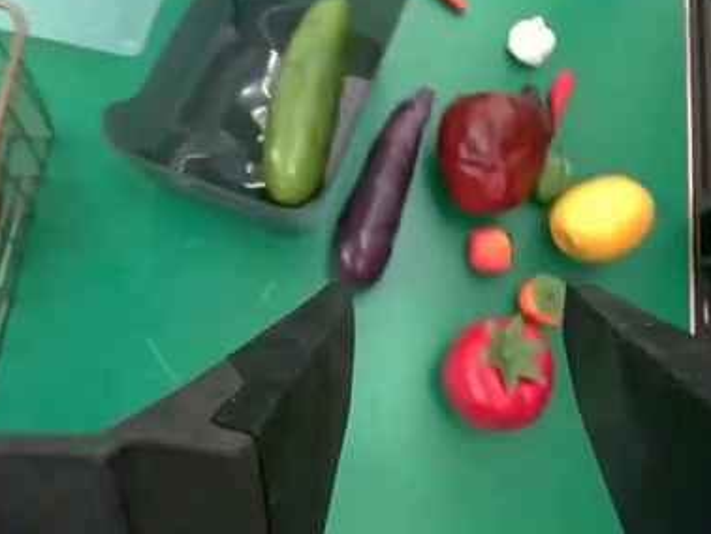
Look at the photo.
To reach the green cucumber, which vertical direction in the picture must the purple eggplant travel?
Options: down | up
up

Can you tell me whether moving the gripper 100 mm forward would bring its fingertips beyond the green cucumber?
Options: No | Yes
No

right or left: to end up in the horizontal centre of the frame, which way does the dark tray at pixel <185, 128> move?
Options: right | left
right

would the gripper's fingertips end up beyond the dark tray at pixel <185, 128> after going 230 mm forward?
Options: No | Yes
No

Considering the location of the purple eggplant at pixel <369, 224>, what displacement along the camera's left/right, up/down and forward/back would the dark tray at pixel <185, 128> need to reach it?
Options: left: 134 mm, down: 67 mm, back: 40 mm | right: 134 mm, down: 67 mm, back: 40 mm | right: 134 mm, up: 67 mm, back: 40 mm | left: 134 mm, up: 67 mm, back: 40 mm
right: 134 mm, down: 67 mm, back: 40 mm

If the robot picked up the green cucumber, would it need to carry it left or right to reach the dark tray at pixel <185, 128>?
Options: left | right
left

